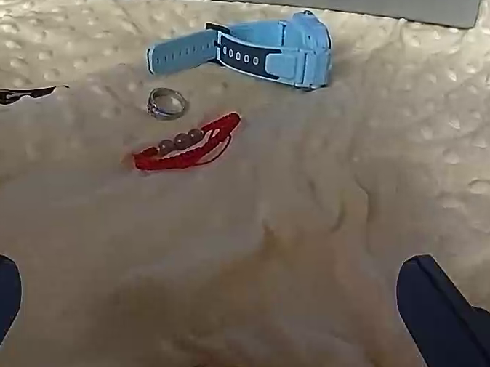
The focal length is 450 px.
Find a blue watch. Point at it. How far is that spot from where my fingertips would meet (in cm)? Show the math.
Where the fingertips would meet: at (208, 255), depth ≈ 12.9 cm
Blue watch: at (272, 49), depth ≈ 25.2 cm
Forward = object depth − fingertip depth = 25.2 − 12.9 = 12.3 cm
Right of the fingertips ≈ 3.8 cm
Down from the fingertips ≈ -8.4 cm
Straight-line distance = √(forward² + right² + down²) = √(12.3² + 3.8² + (-8.4)²) = 15.4 cm
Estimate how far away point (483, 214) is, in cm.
16.4
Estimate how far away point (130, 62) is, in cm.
29.5
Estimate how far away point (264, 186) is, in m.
0.188
